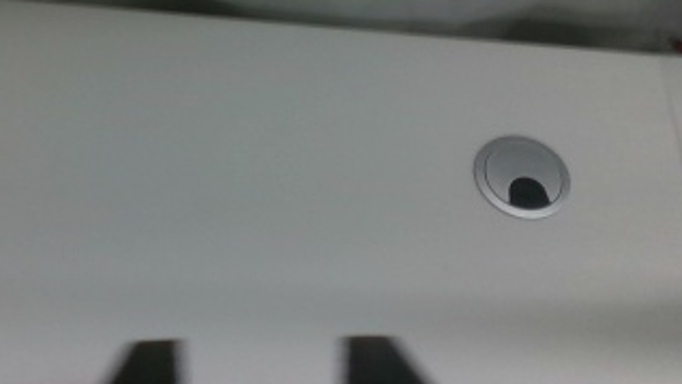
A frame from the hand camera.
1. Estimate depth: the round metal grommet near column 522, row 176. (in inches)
about 23.7in
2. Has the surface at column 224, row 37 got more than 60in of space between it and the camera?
nope
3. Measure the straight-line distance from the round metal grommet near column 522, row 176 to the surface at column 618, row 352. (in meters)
about 0.115m
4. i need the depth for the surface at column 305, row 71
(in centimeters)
about 60.9cm
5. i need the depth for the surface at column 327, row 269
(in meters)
about 0.544m
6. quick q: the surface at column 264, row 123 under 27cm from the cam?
nope
